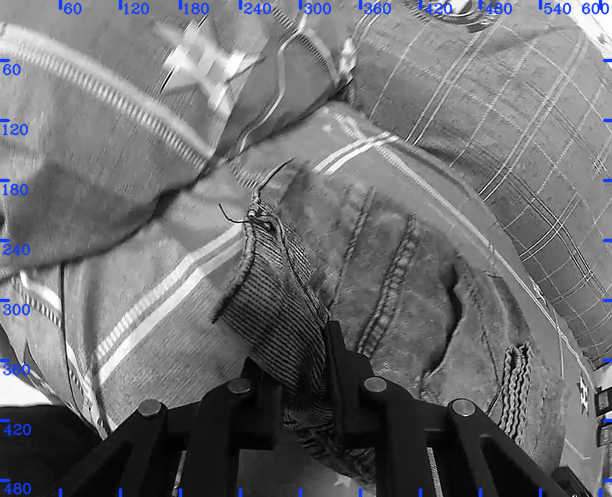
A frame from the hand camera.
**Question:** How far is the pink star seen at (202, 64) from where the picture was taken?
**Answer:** 175 mm

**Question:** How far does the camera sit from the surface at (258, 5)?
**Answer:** 214 mm

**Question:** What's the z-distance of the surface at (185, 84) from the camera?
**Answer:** 162 mm

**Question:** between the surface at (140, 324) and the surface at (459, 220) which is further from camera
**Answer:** the surface at (459, 220)

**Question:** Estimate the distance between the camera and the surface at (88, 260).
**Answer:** 142 mm

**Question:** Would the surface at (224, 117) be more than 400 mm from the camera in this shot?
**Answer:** no

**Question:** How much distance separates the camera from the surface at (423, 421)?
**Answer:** 65 mm

